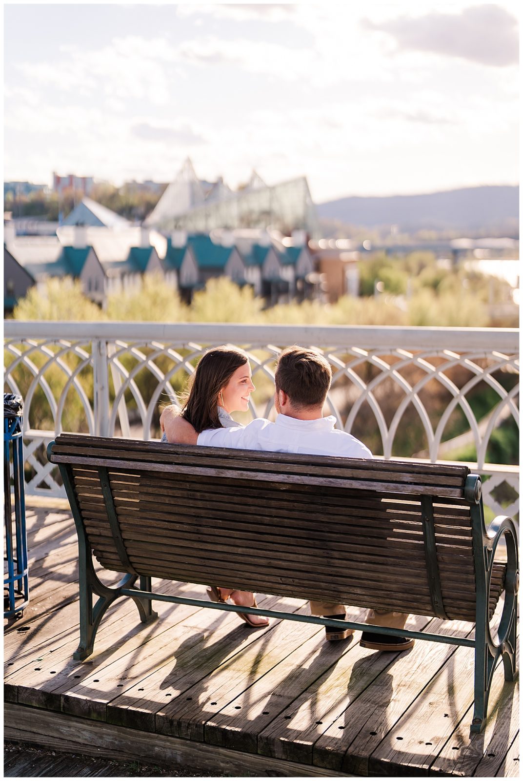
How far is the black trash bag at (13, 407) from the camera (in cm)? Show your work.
Opposite edges: (11, 393), (11, 418)
Real size ≈ 9.3 cm
Size in the image = 418 − 393 = 25 px
Focal length ≈ 840 px
Depth = focal length × real size ÷ size in the image = 840 × 9.3 ÷ 25 = 312.5 cm
